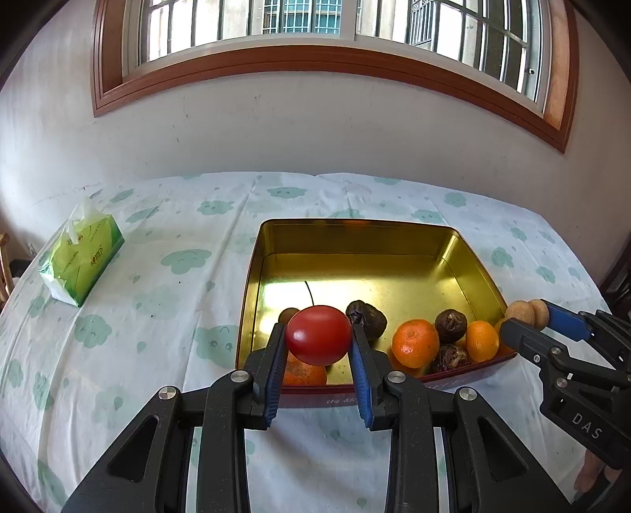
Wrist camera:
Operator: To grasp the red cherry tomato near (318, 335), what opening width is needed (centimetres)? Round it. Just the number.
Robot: 3
